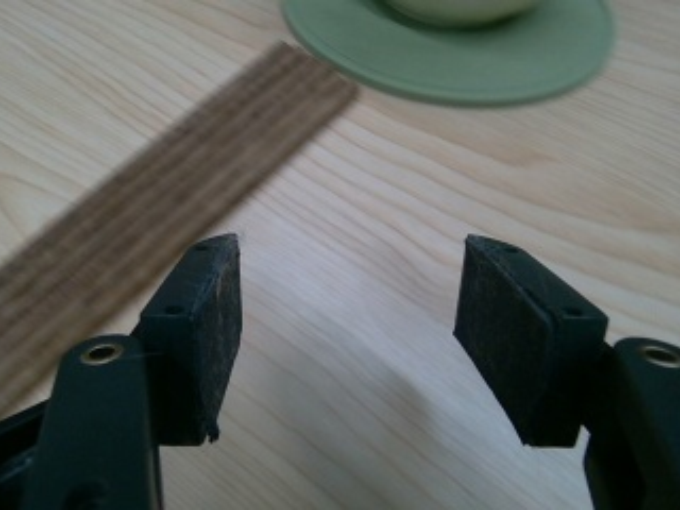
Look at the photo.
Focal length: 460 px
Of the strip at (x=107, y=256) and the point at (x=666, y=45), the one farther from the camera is the point at (x=666, y=45).
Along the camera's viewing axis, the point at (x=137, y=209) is 0.143 m out.
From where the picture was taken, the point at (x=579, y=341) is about 0.072 m away.
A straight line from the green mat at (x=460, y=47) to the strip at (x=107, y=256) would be 0.166 m long.
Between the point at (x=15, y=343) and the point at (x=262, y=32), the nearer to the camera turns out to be the point at (x=15, y=343).
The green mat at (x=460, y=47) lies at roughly 0.203 m from the camera.
